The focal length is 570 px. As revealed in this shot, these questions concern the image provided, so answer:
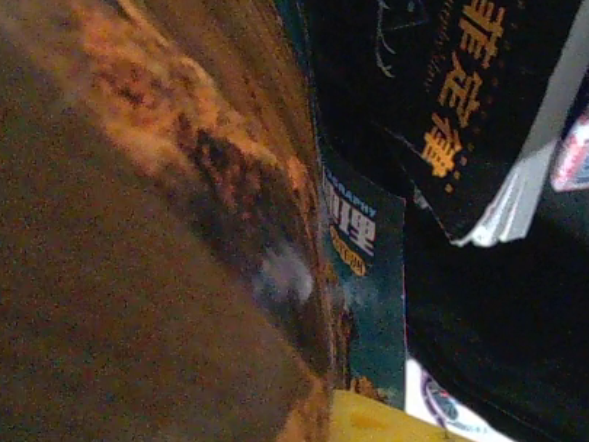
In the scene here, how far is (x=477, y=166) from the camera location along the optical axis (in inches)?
9.93

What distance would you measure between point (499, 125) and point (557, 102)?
2.7 cm

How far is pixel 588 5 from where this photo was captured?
0.619 feet

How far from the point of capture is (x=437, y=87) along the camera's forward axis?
272 mm

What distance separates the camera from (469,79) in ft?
0.817

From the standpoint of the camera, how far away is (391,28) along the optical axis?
30.0cm

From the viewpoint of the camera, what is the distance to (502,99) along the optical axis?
0.232 metres

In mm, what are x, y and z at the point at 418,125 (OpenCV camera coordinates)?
(63, -49, 292)

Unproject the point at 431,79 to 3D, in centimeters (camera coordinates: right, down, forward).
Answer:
(6.6, -6.9, 27.6)

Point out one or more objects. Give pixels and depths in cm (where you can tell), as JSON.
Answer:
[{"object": "cover", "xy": [47, 284]}, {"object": "black-covered book", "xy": [467, 37], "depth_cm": 24.5}]

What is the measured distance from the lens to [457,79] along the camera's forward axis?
10.10 inches

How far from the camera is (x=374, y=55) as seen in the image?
0.323 m
